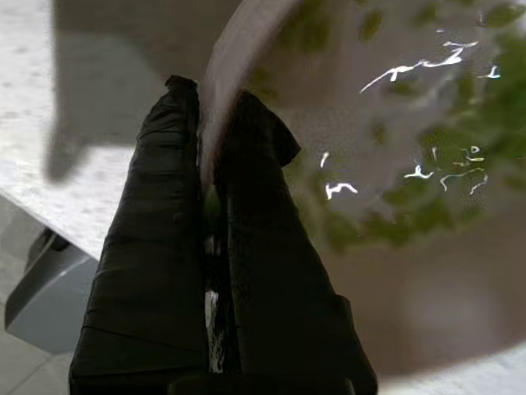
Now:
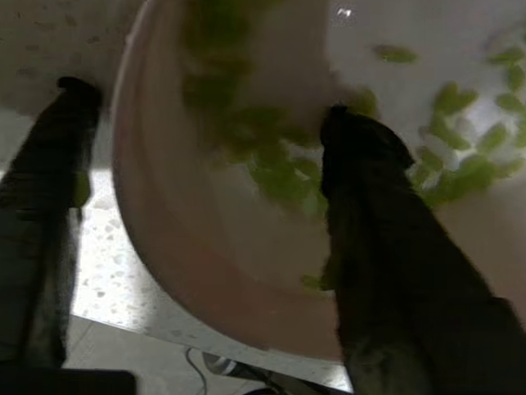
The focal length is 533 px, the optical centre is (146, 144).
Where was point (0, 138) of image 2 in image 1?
[130, 95]
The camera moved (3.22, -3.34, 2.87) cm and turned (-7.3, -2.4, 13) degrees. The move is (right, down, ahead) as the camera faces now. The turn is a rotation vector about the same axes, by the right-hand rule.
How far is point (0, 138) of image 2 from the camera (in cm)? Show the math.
Same point in image 1: (130, 95)
Lens distortion: small
With the camera's turn undone = (130, 95) rotated by (7.3, 2.4, -13) degrees = (133, 28)
Disparity in x = 133 - 0 = 133 px
Pixels from centre = 133 - 146 = -13 px
Depth = (focal length * move right - pixels from centre * move ahead) / disparity = (533 * 3.22 - (-13) * 2.87) / 133 = (1716.26 - (-37.31)) / 133 = 1753.57 / 133 = 13.2 cm
